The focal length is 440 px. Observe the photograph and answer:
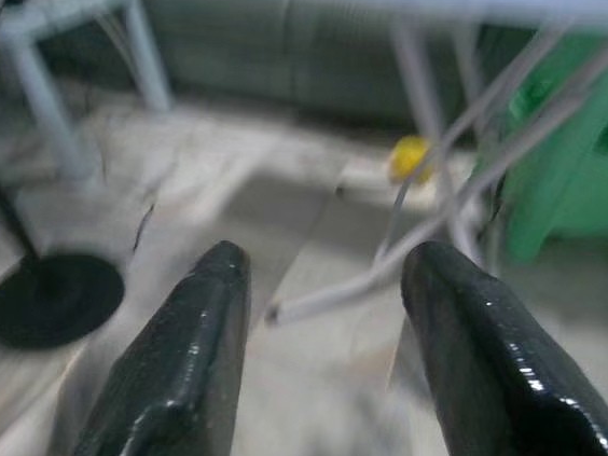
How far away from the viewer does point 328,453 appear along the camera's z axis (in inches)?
30.25

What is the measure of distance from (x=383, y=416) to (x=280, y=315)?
0.927 feet

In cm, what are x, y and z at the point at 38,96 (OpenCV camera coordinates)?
(-69.1, -34.2, 113.9)

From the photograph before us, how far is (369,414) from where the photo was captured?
2.674ft

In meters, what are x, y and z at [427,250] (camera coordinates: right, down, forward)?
(0.026, 0.005, 0.093)

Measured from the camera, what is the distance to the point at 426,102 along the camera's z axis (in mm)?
605

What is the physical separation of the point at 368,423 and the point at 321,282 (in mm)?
326

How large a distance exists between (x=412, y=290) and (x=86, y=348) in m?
0.937

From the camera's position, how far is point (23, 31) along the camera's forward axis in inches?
41.65

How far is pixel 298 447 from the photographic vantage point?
2.537 feet

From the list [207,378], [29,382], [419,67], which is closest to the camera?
[207,378]

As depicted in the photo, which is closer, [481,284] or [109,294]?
[481,284]

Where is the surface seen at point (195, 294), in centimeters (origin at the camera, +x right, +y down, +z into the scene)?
(-1.8, 1.1, 7.2)

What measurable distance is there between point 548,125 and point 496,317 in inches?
24.29

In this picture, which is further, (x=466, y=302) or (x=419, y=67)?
(x=419, y=67)

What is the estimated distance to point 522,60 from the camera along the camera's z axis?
795 millimetres

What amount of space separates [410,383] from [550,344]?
86.4 cm

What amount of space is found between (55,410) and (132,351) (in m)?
0.916

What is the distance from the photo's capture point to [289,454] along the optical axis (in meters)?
0.765

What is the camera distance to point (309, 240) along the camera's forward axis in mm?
1125

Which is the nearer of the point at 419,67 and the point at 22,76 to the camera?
the point at 419,67

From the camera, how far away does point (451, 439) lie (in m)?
0.077

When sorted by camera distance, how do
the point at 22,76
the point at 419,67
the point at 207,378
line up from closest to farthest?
the point at 207,378
the point at 419,67
the point at 22,76
